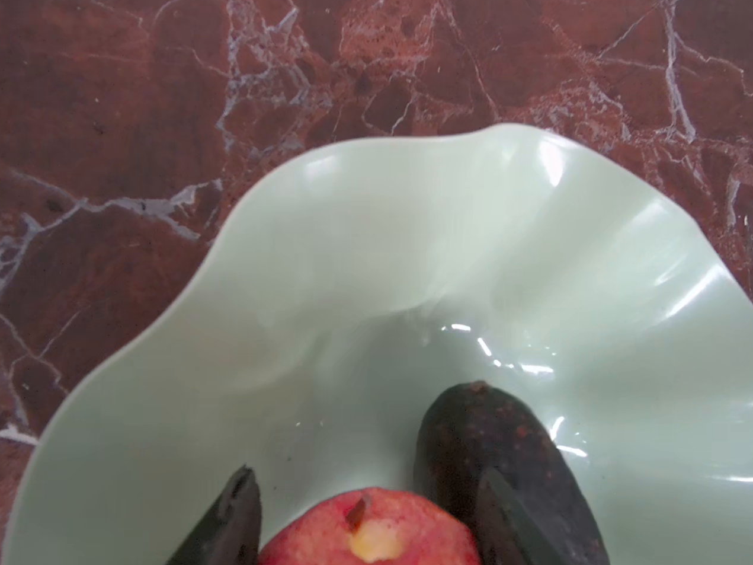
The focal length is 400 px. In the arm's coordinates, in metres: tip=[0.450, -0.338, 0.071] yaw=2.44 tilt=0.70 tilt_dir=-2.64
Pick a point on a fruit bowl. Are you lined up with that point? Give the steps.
Fruit bowl: pixel (407, 268)
Spot straight below the gripper: (364, 496)
Error right in the picture ≈ 0.022 m
Error up in the picture ≈ 0.056 m
Picture right, in the arm's axes = (cos(yaw), sin(yaw)) = (cos(2.44), sin(2.44)) = (-0.764, 0.645)
Picture up, in the arm's axes = (-sin(yaw), cos(yaw)) = (-0.645, -0.764)
Move = error right × picture right + error up × picture up = 0.022 × (-0.764, 0.645) + 0.056 × (-0.645, -0.764) = (-0.053, -0.029) m
New position = tip + move = (0.450, -0.338) + (-0.053, -0.029) = (0.397, -0.367) m
Length of the move = √((-0.053)² + (-0.029)²) = 0.060 m
Lined up (within 0.02 m)? 0.060 ≥ 0.02, so no
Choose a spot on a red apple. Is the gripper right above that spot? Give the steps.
Red apple: pixel (376, 559)
Spot straight below the gripper: (364, 496)
Error right in the picture ≈ -0.003 m
Error up in the picture ≈ -0.005 m
Picture right, in the arm's axes = (cos(yaw), sin(yaw)) = (cos(2.44), sin(2.44)) = (-0.764, 0.645)
Picture up, in the arm's axes = (-sin(yaw), cos(yaw)) = (-0.645, -0.764)
Move = error right × picture right + error up × picture up = -0.003 × (-0.764, 0.645) + (-0.005) × (-0.645, -0.764) = (0.006, 0.002) m
New position = tip + move = (0.450, -0.338) + (0.006, 0.002) = (0.456, -0.336) m
Length of the move = √(0.006² + 0.002²) = 0.006 m
Lined up (within 0.02 m)? 0.006 < 0.02, so yes
